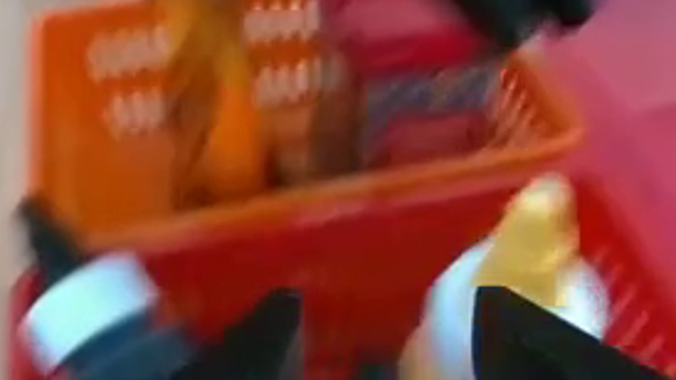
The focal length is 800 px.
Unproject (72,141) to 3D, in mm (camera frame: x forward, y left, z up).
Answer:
(255, 86, 16)

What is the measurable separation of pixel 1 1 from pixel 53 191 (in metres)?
0.20

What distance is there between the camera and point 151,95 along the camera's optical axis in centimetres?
29.5

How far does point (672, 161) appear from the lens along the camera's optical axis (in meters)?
0.29

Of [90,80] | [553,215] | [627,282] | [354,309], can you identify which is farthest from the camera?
[90,80]

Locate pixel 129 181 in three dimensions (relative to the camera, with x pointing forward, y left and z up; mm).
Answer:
(284, 75, 3)

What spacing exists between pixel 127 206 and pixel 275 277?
0.09 m

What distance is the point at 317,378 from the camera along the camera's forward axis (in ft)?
0.76

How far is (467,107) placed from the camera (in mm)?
227

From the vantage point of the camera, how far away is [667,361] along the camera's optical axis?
182 mm

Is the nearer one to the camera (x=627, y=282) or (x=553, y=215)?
(x=553, y=215)

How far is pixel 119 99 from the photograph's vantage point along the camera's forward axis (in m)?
0.29

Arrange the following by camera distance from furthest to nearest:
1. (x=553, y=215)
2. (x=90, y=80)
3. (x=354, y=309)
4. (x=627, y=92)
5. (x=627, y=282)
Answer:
(x=627, y=92)
(x=90, y=80)
(x=354, y=309)
(x=627, y=282)
(x=553, y=215)

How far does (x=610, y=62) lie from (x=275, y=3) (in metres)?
0.12

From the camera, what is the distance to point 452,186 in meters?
0.21

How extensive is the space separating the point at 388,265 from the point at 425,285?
15 mm

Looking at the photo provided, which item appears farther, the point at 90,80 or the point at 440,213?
the point at 90,80

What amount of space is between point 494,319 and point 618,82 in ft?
0.75

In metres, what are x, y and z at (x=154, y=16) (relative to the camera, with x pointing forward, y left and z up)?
(0.280, 0.065, 0.061)

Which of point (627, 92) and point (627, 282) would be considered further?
point (627, 92)

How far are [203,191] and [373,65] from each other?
65mm

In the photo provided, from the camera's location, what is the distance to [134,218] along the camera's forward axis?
0.27 metres

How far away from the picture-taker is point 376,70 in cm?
21.2
